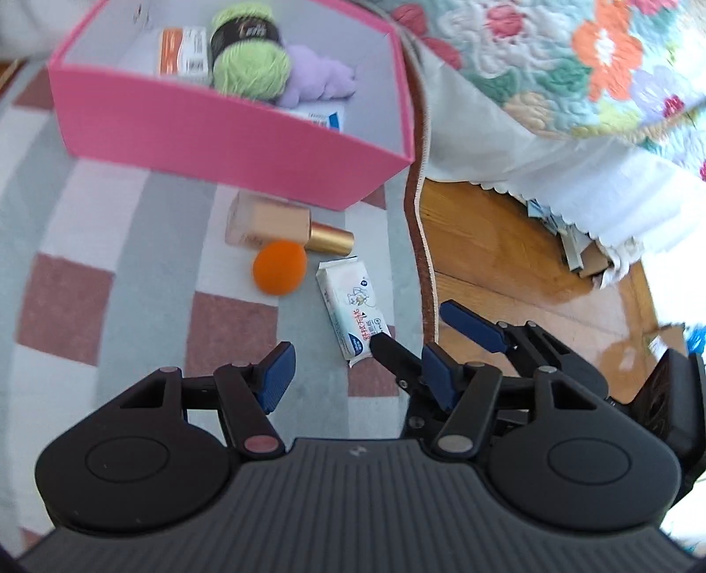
Seen from the camera, of the white tissue pack at <355, 311> and the spot at <580, 258> the further one is the spot at <580, 258>.
The distance separating the purple plush at <320, 82> and the pink box at <230, 132> is roughly 17.2 centimeters.
In the comparison between the checked rug at <110, 247> and the blue packet at <329, 117>, the closer to the camera is the checked rug.
The z-distance from the camera to the orange-white packet at <183, 51> is 23.4 centimeters.
